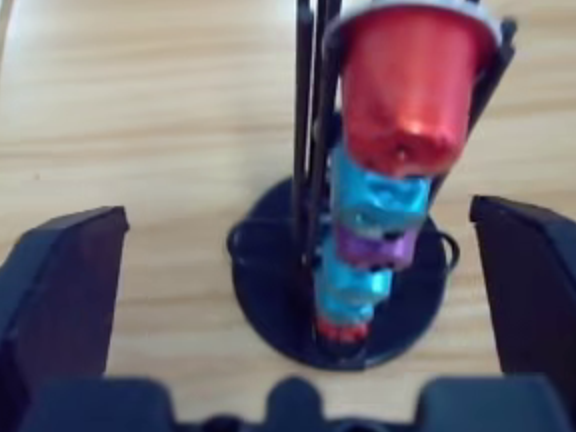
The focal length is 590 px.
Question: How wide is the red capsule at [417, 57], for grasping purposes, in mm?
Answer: About 24 mm

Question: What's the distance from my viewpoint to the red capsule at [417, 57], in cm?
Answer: About 11.1 cm

